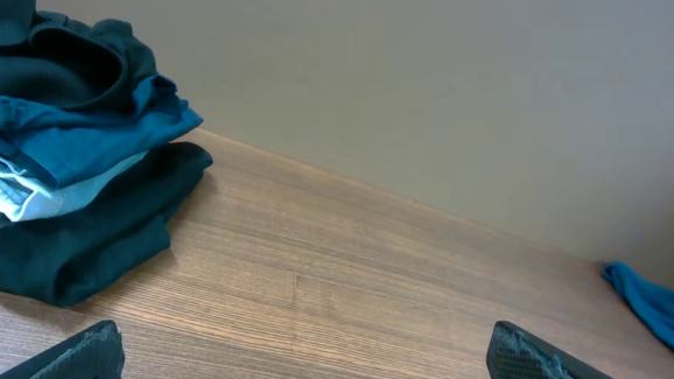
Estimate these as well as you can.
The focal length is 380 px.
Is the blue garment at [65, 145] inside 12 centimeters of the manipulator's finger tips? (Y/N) N
